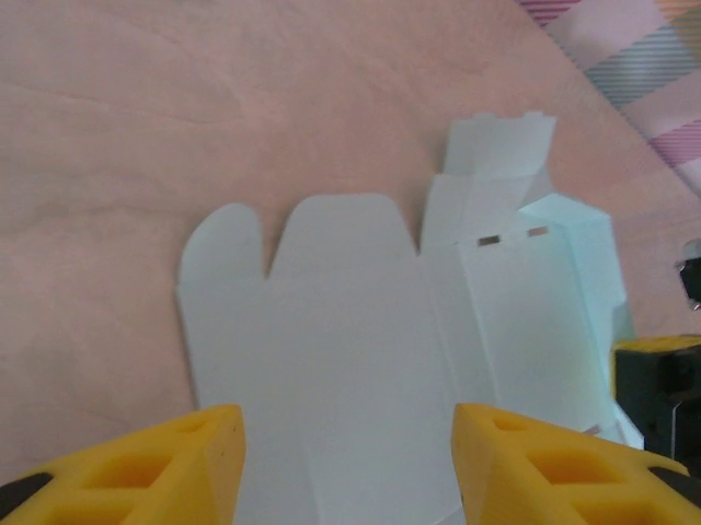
How far is point (548,361) from me, looking through this camera?
=> Maybe 12.5 inches.
How far is the pale mint card paper box seen at (341,329) from where the picture was taken?
=> It's roughly 8.5 inches from the lens.
How far is point (79,44) away from the pale mint card paper box seen at (341,329)?
=> Roughly 6.5 inches in a straight line.
Need depth of point (79,44) from the camera.
=> Close to 6.7 inches.
